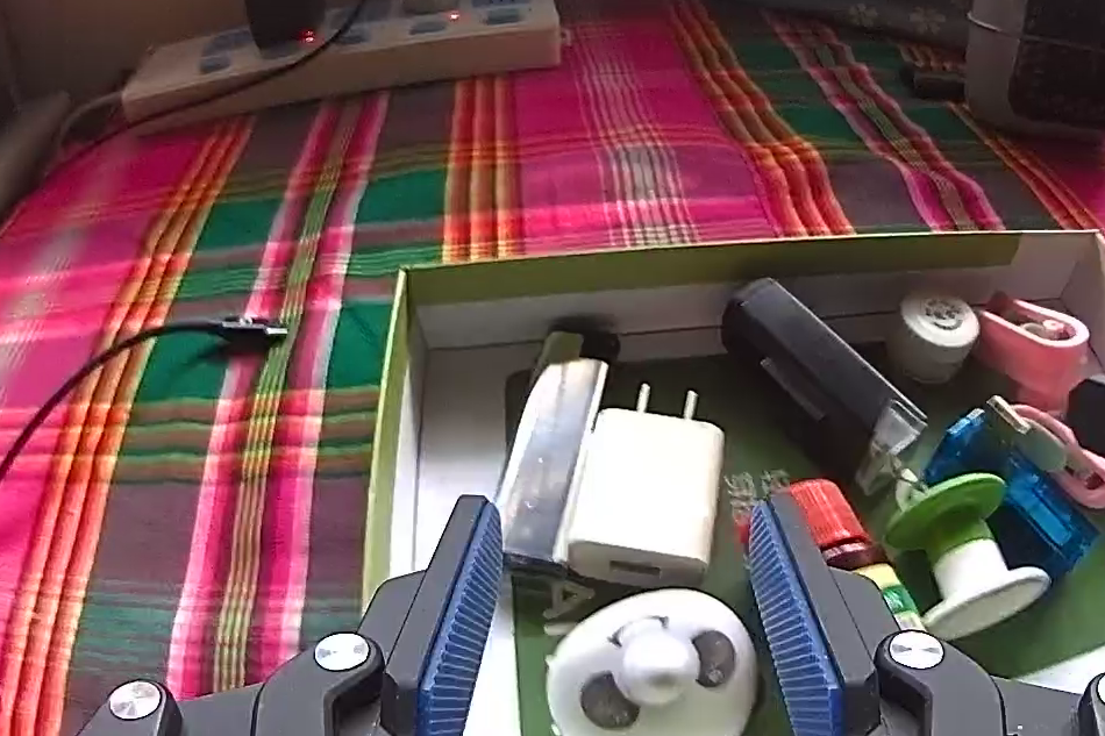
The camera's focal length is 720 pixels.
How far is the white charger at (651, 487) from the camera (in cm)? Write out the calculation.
Actual size ≈ 3.5 cm
Endpoints: (576, 475), (719, 499)
Apparent size = √((719 − 576)² + (499 − 475)²) = 145 px
Depth = focal length × actual size ÷ apparent size = 720 × 3.5 ÷ 145 = 17.4 cm
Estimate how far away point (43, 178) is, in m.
0.310
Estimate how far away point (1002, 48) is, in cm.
30.4
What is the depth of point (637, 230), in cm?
26.8
